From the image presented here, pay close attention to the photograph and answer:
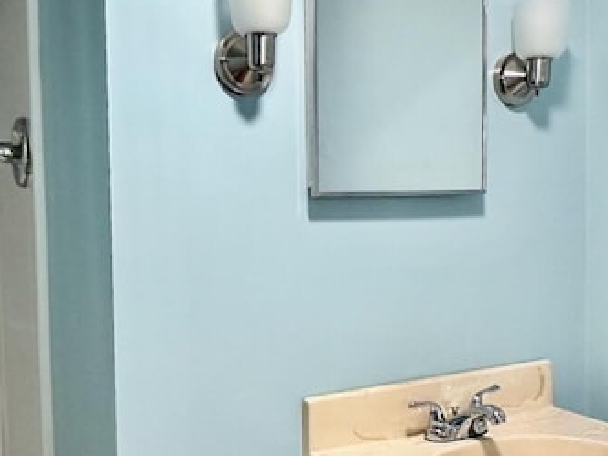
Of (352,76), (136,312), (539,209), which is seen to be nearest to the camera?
(136,312)

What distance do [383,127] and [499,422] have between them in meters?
0.63

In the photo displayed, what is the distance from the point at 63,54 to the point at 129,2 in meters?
0.35

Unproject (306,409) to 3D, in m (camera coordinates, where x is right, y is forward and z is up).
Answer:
(0.00, 1.39, -0.35)

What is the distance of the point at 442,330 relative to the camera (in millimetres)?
1586

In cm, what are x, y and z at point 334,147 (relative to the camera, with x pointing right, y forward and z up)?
(6, 142, 16)

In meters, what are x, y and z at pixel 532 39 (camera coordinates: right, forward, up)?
(0.47, 1.58, 0.40)

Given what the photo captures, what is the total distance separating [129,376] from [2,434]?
147 cm

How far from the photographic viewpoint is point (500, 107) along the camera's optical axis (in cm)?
166

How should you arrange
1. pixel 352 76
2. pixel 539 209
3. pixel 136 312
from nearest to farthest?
pixel 136 312
pixel 352 76
pixel 539 209

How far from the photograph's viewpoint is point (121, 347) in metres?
1.22

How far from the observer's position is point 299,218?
1.40 m

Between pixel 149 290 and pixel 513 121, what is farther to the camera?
pixel 513 121

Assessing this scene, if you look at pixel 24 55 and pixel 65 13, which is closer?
pixel 65 13

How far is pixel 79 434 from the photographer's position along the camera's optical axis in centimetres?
150

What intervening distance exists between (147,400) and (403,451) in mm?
509

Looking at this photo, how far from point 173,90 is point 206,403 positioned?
573 millimetres

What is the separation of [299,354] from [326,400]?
4.1 inches

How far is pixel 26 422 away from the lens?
6.61ft

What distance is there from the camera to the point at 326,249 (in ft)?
4.69

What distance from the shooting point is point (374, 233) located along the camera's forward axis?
149 centimetres

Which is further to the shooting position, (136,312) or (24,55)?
(24,55)

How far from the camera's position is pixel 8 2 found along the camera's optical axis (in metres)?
2.00
